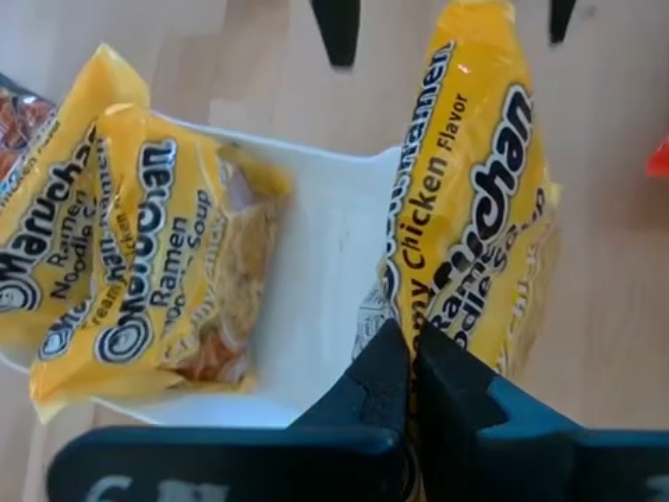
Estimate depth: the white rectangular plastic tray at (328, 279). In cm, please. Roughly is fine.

Around 26cm.

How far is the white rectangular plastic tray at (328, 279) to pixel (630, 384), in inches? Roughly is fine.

I'd say 7in.

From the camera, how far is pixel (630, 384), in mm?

Looks like 213mm.

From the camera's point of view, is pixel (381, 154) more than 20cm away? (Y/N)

Y.

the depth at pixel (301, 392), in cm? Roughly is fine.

Somewhere near 25cm.

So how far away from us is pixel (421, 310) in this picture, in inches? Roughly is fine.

That's 4in.

